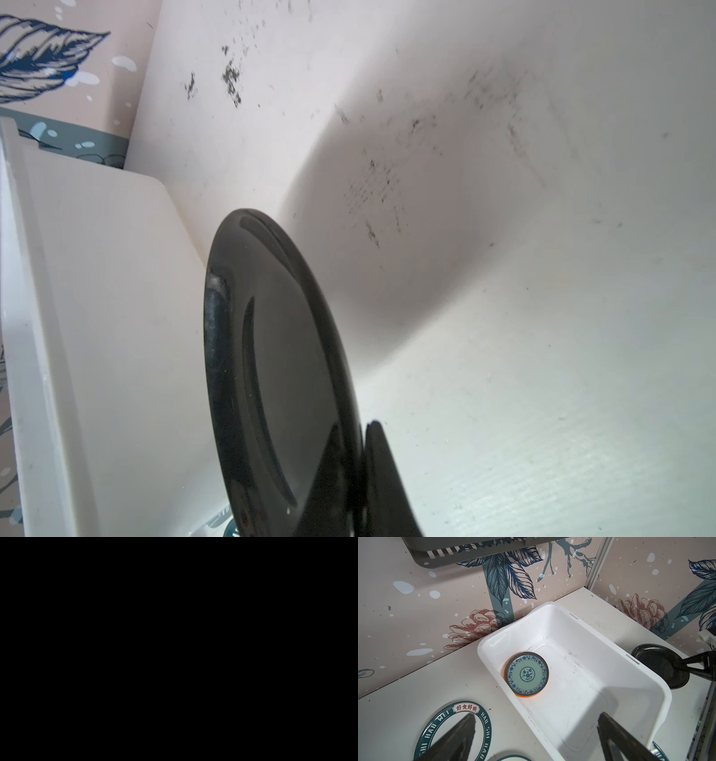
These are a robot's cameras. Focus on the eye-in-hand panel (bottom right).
Input: left or right for the orange plate at [522, 696]
[1] left [2] right
Output: [1] left
Input: how much further does the gripper need to advance to be level with the orange plate at [522, 696]
[1] 226 millimetres [2] 494 millimetres [3] 334 millimetres [4] 729 millimetres
Output: [1] 226 millimetres
